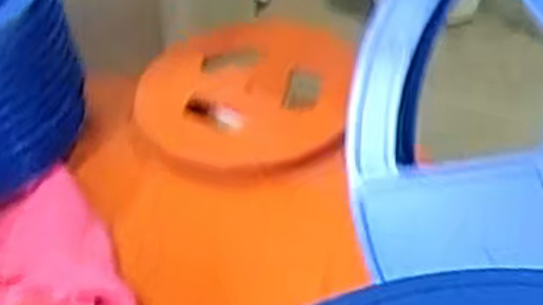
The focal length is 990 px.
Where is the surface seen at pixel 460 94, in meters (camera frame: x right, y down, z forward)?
(0.278, -0.086, 1.478)

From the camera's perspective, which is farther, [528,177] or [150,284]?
[150,284]

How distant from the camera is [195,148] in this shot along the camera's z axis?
3.572ft

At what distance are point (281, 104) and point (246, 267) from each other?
7.93 inches

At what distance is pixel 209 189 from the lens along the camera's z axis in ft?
3.507

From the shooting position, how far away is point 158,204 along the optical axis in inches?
41.12

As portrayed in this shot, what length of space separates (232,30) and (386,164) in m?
0.719

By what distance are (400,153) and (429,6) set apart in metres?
0.082

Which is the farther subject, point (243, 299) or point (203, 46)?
point (203, 46)

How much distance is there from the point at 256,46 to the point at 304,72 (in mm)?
73

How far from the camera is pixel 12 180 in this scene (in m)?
1.083

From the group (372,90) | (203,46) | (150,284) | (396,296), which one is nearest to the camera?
(396,296)

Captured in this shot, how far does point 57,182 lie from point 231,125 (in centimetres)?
20.2

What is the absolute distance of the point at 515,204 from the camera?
50.3cm

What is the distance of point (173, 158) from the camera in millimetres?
1073

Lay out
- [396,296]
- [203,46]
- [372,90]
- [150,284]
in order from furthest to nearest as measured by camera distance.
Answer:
[203,46] > [150,284] > [372,90] > [396,296]

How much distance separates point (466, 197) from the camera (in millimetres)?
521

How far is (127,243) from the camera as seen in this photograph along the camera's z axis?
1006 millimetres

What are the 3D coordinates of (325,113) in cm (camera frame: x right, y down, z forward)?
(6.0, -4.4, 112.2)

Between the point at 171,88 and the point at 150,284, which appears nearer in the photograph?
the point at 150,284

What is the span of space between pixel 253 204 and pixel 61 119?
23.8 centimetres

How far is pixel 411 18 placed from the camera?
0.539 metres

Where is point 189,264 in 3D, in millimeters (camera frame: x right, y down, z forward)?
(-83, 113, 1009)
